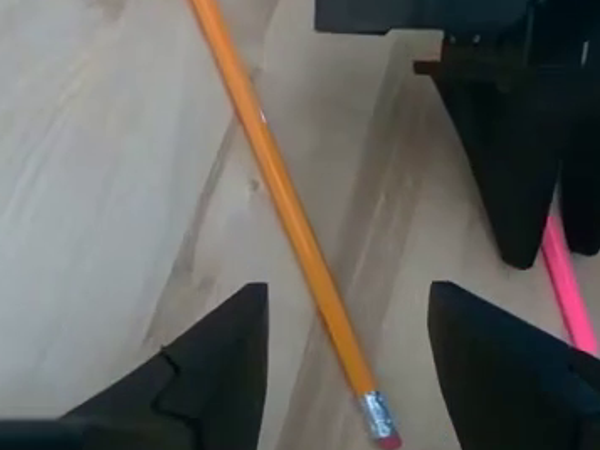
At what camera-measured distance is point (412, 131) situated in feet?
0.67

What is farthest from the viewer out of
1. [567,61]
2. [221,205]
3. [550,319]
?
[550,319]

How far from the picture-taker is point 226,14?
0.19m

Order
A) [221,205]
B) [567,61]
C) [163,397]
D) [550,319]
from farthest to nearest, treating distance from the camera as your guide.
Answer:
[550,319] > [221,205] > [567,61] > [163,397]

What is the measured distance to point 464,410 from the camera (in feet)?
0.29

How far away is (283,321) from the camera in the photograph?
0.17 m

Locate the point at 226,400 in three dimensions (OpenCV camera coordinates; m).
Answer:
(-0.010, 0.023, 0.070)

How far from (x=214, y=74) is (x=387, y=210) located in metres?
0.08

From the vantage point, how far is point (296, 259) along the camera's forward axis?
176 mm

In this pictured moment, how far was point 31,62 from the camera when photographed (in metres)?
0.17

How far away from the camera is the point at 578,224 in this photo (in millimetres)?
206

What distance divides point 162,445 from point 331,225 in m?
0.14

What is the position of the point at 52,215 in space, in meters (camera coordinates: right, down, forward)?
(-0.071, -0.003, 0.157)

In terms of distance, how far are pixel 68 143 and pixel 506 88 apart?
0.439 feet

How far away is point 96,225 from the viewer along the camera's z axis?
0.16 meters

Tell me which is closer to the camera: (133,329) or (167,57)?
(133,329)

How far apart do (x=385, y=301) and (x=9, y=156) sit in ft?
0.41

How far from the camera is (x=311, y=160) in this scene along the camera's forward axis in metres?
0.19

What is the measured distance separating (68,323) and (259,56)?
108 mm

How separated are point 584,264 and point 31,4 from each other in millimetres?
219

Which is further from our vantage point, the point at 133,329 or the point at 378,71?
the point at 378,71

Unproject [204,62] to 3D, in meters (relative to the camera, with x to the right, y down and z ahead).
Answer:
(-0.032, -0.055, 0.184)
